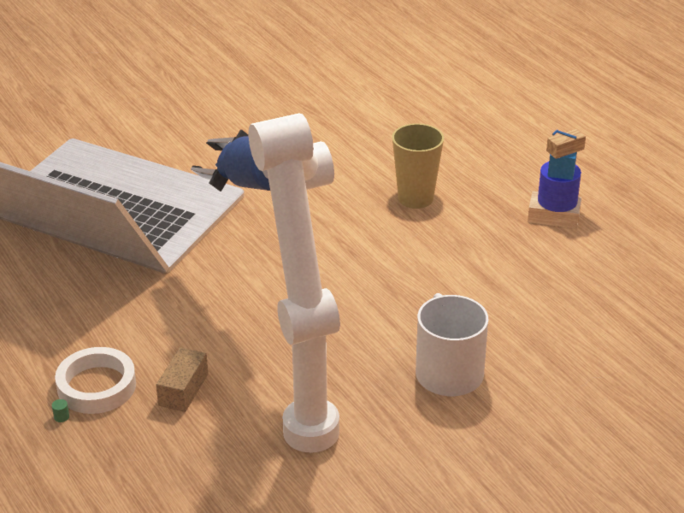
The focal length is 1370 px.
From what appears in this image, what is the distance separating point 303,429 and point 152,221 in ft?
1.710

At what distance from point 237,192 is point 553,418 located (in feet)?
2.131

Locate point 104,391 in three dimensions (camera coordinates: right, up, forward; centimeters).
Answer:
(-30.2, -17.2, 174.7)

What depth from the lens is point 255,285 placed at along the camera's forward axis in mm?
1954

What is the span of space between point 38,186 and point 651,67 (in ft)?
3.774

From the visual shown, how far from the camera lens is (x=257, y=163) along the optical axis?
1537 mm

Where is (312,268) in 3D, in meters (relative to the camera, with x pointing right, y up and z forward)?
(-0.034, -0.014, 1.567)

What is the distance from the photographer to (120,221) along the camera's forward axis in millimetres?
1848

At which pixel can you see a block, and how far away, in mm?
[565, 144], 1985 mm

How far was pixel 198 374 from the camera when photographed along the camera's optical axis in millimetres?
1770

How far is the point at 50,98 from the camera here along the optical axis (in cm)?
236.7

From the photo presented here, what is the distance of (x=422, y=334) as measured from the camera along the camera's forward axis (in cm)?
173.8

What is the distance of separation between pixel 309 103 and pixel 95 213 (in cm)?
59.9

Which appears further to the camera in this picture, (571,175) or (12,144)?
(12,144)

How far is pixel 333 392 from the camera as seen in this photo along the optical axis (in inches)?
69.98

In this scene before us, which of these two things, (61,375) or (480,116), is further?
(480,116)

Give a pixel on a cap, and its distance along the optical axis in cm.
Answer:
(60, 410), 172.4 cm

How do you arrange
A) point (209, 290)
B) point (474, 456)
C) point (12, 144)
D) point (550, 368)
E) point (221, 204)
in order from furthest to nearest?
point (12, 144) > point (221, 204) > point (209, 290) > point (550, 368) > point (474, 456)

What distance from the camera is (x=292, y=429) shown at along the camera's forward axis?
167.8 cm
